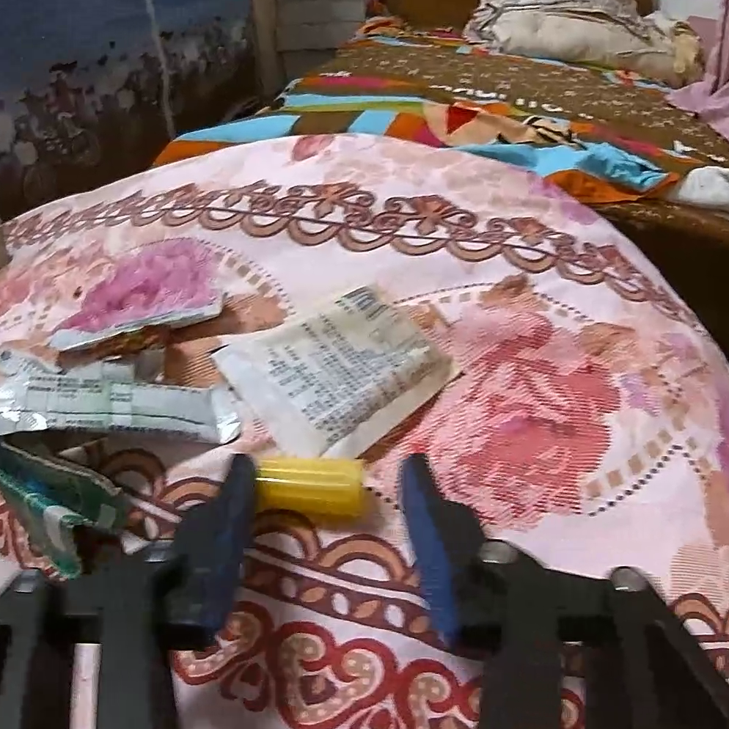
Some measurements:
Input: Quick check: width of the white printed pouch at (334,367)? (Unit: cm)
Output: ~6.3 cm
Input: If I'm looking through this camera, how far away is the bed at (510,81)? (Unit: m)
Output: ~0.972 m
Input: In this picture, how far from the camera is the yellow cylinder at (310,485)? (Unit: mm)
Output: ~115 mm
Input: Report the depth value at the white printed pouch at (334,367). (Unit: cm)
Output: ~14.8 cm
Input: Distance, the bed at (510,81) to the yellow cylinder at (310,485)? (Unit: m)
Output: ~1.247 m
